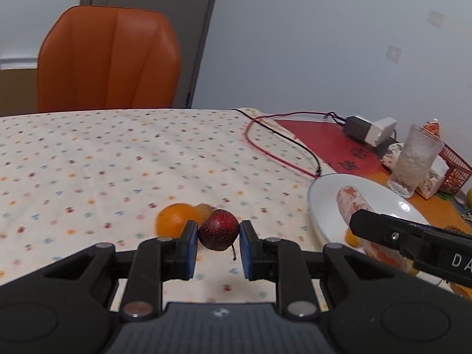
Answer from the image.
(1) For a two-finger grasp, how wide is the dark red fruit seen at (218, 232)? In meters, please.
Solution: The real-world width of the dark red fruit seen at (218, 232) is close to 0.019 metres.
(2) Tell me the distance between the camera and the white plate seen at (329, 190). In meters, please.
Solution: The depth of the white plate seen at (329, 190) is 0.348 metres.
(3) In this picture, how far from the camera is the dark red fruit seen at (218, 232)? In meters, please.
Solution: The estimated depth of the dark red fruit seen at (218, 232) from the camera is 0.146 metres.
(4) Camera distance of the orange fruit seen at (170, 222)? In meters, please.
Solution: In this image, the depth of the orange fruit seen at (170, 222) is roughly 0.233 metres.
